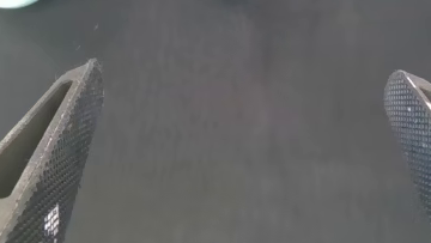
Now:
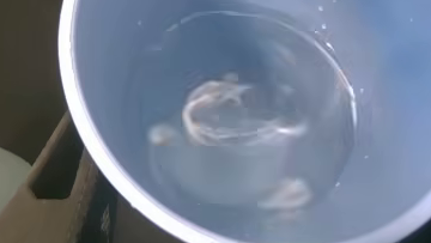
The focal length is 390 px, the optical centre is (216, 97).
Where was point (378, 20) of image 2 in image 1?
out of view
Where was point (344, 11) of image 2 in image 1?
out of view
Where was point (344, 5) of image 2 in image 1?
out of view
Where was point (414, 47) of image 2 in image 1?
out of view
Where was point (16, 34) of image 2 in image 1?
out of view
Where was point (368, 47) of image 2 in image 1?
out of view
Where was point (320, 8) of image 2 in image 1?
out of view
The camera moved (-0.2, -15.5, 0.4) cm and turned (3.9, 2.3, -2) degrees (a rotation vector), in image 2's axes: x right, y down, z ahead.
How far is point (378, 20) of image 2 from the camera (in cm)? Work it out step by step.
Match in image 1: out of view, so can't triangulate
Depth by eye ≈ 10.9 cm
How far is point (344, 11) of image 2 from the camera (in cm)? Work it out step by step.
Match in image 1: out of view, so can't triangulate
Depth by eye ≈ 11.7 cm
